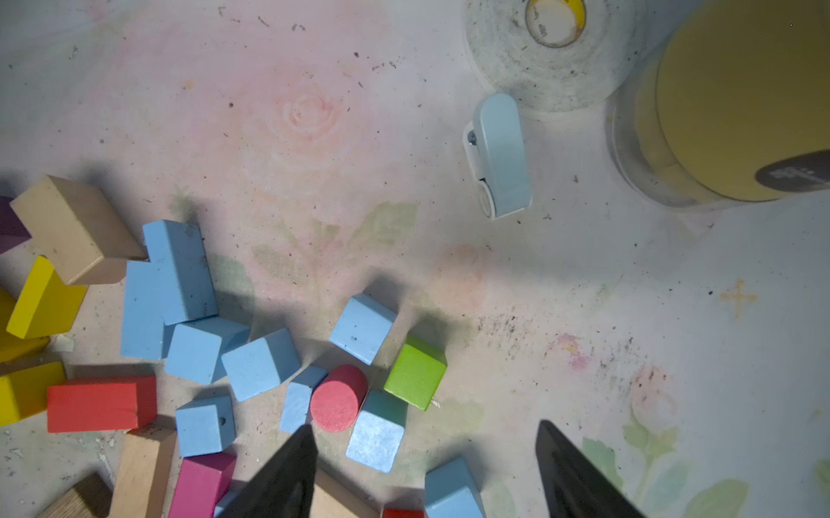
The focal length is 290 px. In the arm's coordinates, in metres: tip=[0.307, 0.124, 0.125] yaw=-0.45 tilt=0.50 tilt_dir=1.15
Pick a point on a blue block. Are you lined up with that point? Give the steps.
Blue block: at (364, 324)
Spot straight below the gripper: (422, 361)
Error right in the picture: about -0.036 m
Error up in the picture: about 0.020 m
Picture right, in the arm's axes = (cos(yaw), sin(yaw)) = (cos(-0.45), sin(-0.45)) = (0.900, -0.435)
Picture up, in the arm's axes = (-sin(yaw), cos(yaw)) = (0.435, 0.900)
Move = error right * picture right + error up * picture up = -0.036 * (0.900, -0.435) + 0.020 * (0.435, 0.900) = (-0.024, 0.034) m
Target = tip + move = (0.307, 0.124) + (-0.024, 0.034) = (0.283, 0.158) m
Distance to move = sqrt((-0.024)^2 + 0.034^2) = 0.042 m
Lined up (within 0.02 m)? 0.042 >= 0.02, so no
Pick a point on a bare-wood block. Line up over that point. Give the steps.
Bare-wood block: at (148, 450)
Spot straight below the gripper: (422, 361)
Error right in the picture: about -0.185 m
Error up in the picture: about -0.063 m
Picture right, in the arm's axes = (cos(yaw), sin(yaw)) = (cos(-0.45), sin(-0.45)) = (0.900, -0.435)
Picture up, in the arm's axes = (-sin(yaw), cos(yaw)) = (0.435, 0.900)
Move = error right * picture right + error up * picture up = -0.185 * (0.900, -0.435) + (-0.063) * (0.435, 0.900) = (-0.194, 0.024) m
Target = tip + move = (0.307, 0.124) + (-0.194, 0.024) = (0.113, 0.148) m
Distance to move = sqrt((-0.194)^2 + 0.024^2) = 0.195 m
Lined up already (within 0.02 m)? 0.195 >= 0.02, so no
